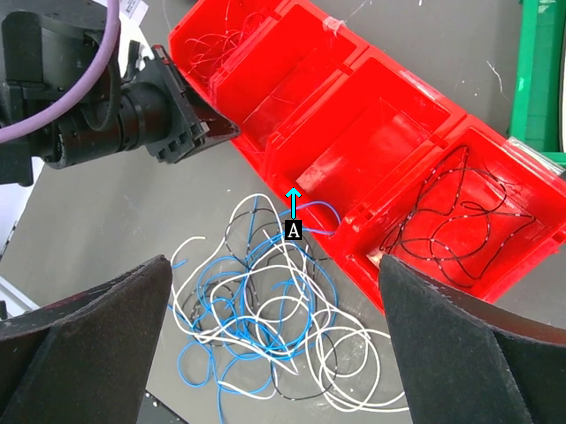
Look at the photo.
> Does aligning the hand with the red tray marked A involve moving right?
yes
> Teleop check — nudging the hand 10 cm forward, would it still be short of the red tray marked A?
yes
